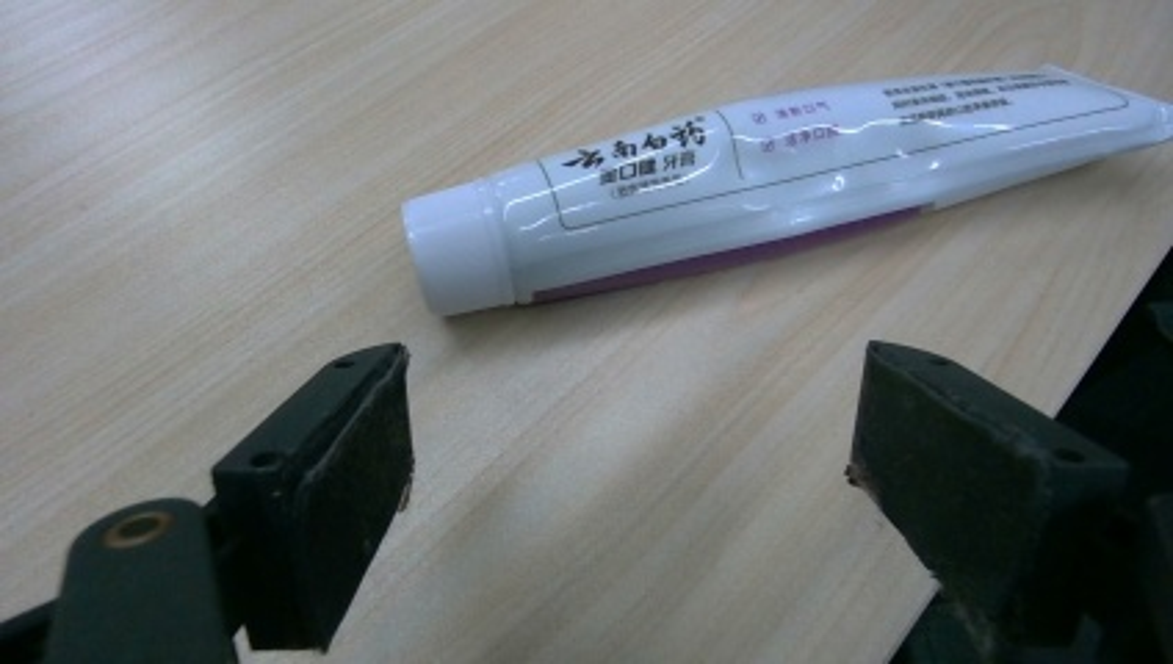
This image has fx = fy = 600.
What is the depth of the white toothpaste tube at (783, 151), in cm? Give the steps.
Actual span: about 3.5 cm
Edge pixels: (770, 97), (807, 242)
Span in pixels = sqrt((807 - 770)^2 + (242 - 97)^2) = 150 px
Depth = focal length * actual span / span in pixels = 600 * 3.5 / 150 = 14.0 cm
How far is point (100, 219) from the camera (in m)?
0.155
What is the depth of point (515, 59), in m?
0.186
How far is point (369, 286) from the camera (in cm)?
14.7
